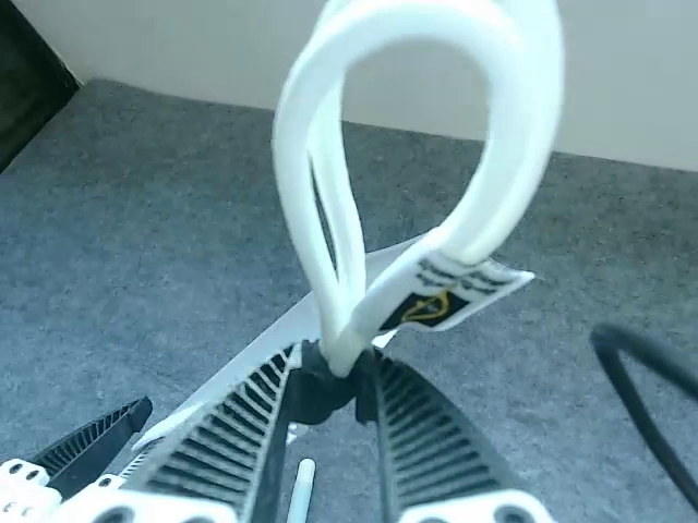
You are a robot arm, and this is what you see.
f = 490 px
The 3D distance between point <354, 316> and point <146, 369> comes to 347 mm.
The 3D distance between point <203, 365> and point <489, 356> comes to 223 mm.
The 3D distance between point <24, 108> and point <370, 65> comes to 458 mm.
